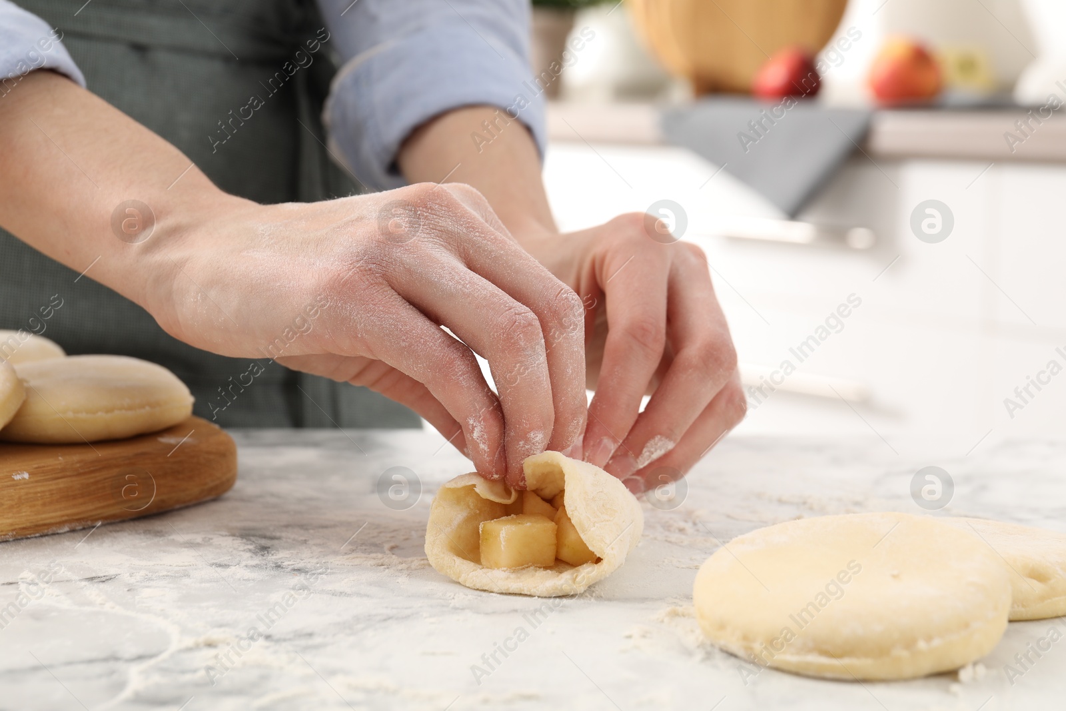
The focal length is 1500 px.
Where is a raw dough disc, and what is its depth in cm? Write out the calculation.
Location: (855, 596)
Opposite edges: (693, 596), (1009, 598)
Size in pixels = √((1009 − 693)² + (598 − 596)²) = 316 px
True size ≈ 10.7 cm
Depth = focal length × true size ÷ size in pixels = 1500 × 10.7 ÷ 316 = 50.8 cm
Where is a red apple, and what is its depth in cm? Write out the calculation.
Location: (904, 72)
Opposite edges: (870, 67), (939, 79)
Size in pixels = √((939 − 870)² + (79 − 67)²) = 70 px
True size ≈ 6.4 cm
Depth = focal length × true size ÷ size in pixels = 1500 × 6.4 ÷ 70 = 137.1 cm
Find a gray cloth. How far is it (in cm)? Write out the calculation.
Location: (770, 142)
Opposite edges: (663, 127), (851, 152)
Size in pixels = √((851 − 663)² + (152 − 127)²) = 190 px
True size ≈ 16.7 cm
Depth = focal length × true size ÷ size in pixels = 1500 × 16.7 ÷ 190 = 131.8 cm
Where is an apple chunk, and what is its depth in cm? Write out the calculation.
Location: (518, 542)
Opposite edges: (481, 544), (554, 540)
Size in pixels = √((554 − 481)² + (544 − 540)²) = 73 px
True size ≈ 2.9 cm
Depth = focal length × true size ÷ size in pixels = 1500 × 2.9 ÷ 73 = 59.6 cm
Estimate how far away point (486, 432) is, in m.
0.587
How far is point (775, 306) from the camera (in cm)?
139.4
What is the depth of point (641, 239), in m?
0.677
